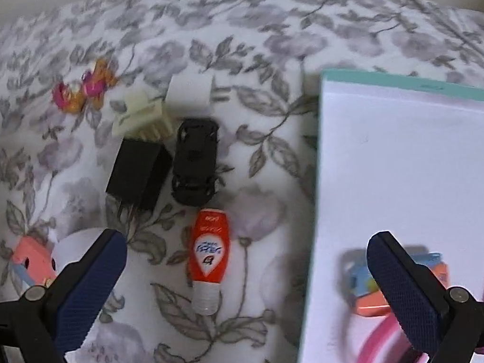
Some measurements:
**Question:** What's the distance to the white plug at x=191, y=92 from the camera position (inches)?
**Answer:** ~10.1 in

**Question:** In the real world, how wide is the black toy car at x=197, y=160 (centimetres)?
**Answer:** ~3.5 cm

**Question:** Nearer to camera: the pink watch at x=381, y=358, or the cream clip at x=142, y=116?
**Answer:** the pink watch

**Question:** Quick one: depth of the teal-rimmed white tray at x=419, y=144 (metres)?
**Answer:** ~0.227 m

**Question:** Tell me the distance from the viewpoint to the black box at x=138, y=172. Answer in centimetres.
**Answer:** ~21.9 cm

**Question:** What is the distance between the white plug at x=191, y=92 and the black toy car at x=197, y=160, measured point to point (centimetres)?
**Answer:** ~6.9 cm

